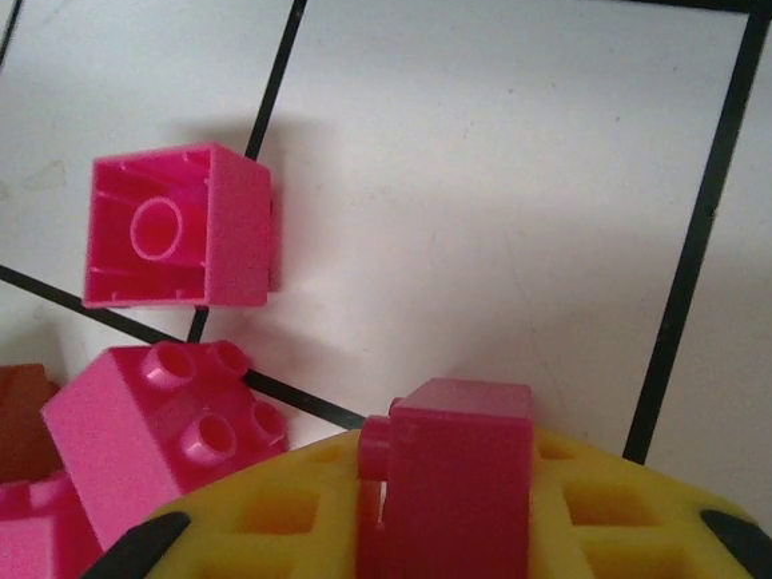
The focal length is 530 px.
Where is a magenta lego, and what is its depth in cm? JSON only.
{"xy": [461, 466], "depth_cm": 6.7}
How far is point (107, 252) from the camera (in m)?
0.11
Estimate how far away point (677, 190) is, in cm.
9.8
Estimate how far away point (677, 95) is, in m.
0.10
